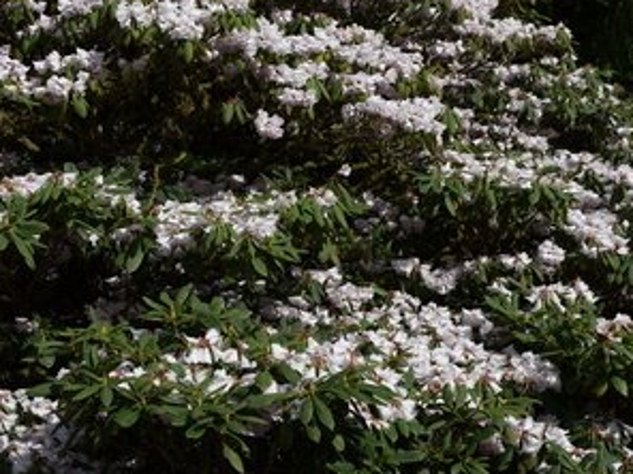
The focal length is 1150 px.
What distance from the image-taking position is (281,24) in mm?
4827

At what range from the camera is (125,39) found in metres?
4.14

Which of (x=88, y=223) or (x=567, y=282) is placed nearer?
(x=88, y=223)

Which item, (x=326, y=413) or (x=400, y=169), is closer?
(x=326, y=413)

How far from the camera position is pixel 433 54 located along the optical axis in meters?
5.48

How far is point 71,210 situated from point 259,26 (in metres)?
1.12

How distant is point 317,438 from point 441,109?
1939 millimetres

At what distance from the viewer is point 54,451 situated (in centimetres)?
351

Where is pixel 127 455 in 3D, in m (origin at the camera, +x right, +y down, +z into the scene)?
(-0.58, 0.67, 3.54)

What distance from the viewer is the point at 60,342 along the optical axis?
12.2 feet

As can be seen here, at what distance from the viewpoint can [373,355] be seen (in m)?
3.62

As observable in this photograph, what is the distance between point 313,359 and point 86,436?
71 centimetres

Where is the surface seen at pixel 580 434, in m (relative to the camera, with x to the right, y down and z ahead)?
(0.82, 0.62, 3.61)

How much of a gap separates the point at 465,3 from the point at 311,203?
190 centimetres

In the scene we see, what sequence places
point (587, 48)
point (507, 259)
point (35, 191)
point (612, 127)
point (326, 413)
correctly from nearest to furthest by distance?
point (326, 413), point (35, 191), point (507, 259), point (612, 127), point (587, 48)

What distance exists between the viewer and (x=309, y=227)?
401 centimetres

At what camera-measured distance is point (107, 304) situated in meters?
4.20

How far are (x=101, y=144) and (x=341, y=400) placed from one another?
1.89 m

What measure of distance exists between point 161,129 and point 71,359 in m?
1.20

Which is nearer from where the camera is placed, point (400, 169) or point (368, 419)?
point (368, 419)

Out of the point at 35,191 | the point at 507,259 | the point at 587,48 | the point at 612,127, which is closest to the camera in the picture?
the point at 35,191

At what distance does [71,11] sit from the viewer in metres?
4.26

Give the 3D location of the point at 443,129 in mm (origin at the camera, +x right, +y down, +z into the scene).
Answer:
(513, -436, 4656)
